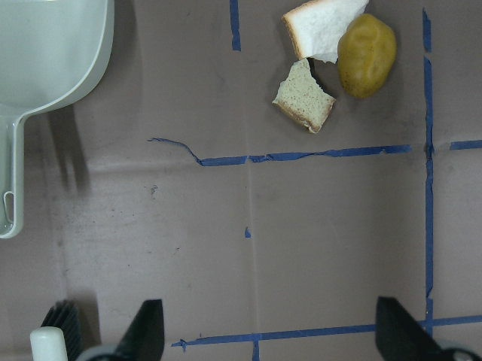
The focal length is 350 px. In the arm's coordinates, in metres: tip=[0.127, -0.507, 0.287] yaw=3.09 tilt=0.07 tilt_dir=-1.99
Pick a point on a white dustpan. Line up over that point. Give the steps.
White dustpan: at (56, 41)
Going straight down, the gripper lands at: (246, 215)
Offset right in the image ≈ -0.229 m
Offset up in the image ≈ 0.220 m
Image right, in the arm's axes = (cos(yaw), sin(yaw)) = (cos(3.09), sin(3.09)) = (-0.999, 0.052)
Image up, in the arm's axes = (-sin(yaw), cos(yaw)) = (-0.052, -0.999)
Move = offset right × image right + offset up × image up = -0.229 × (-0.999, 0.052) + 0.220 × (-0.052, -0.999) = (0.217, -0.232) m
Target = tip + move = (0.127, -0.507) + (0.217, -0.232) = (0.344, -0.739) m
Length of the move = √(0.217² + (-0.232)²) = 0.318 m
Lined up already (within 0.02 m)? 0.318 ≥ 0.02, so no
